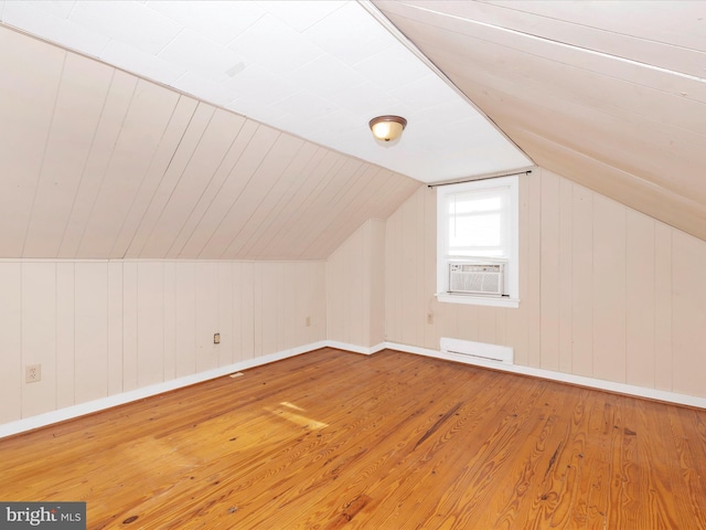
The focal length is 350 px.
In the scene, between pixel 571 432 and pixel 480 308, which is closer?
pixel 571 432

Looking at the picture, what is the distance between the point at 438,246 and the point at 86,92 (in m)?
3.56

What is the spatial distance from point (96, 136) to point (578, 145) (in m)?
2.74

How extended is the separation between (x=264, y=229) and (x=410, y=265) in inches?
77.4

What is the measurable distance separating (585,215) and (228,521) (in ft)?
12.2

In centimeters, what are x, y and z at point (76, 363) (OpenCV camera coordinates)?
(-215, 77, 271)

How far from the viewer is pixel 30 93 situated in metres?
1.69

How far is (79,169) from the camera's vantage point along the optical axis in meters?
2.13

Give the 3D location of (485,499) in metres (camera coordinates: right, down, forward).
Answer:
(0.69, 1.21, 1.81)

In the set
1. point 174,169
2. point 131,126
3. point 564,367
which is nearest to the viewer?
point 131,126

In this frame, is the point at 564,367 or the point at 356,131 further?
the point at 564,367

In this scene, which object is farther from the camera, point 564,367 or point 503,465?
point 564,367

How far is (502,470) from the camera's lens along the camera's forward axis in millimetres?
2051

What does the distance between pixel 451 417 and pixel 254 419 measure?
1.54 metres

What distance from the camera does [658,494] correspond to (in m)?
1.84

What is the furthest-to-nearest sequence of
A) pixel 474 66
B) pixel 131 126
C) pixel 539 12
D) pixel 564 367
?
pixel 564 367, pixel 131 126, pixel 474 66, pixel 539 12

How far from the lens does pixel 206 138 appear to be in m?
2.36

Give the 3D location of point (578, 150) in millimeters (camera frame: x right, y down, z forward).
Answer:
(1356, -686, 2096)

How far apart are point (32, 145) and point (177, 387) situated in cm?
229

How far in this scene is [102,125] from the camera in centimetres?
196

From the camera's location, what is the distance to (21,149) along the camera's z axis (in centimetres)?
188

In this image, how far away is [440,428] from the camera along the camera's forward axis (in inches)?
100

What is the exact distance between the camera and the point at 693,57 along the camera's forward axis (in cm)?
68
